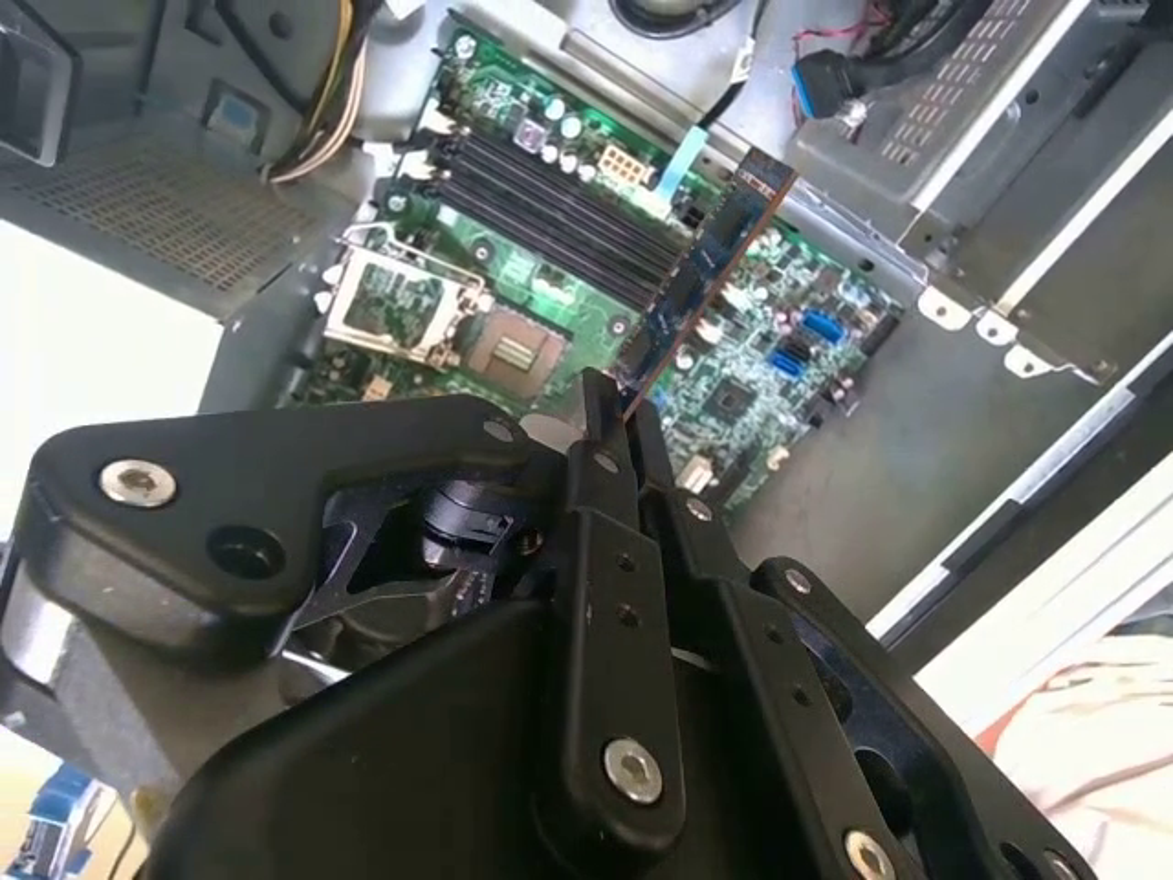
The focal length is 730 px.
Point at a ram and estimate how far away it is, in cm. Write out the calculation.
Position in the image: (704, 275)
Edges: (629, 386), (776, 159)
Size in the image = sqrt((776 - 629)**2 + (386 - 159)**2) = 270 px
Real size ~ 5.2 cm
Distance from the camera = focal length * real size / size in the image = 730 * 5.2 / 270 = 14.1 cm
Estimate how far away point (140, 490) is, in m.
0.07
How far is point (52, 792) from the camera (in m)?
0.32
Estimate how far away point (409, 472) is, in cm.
9.8
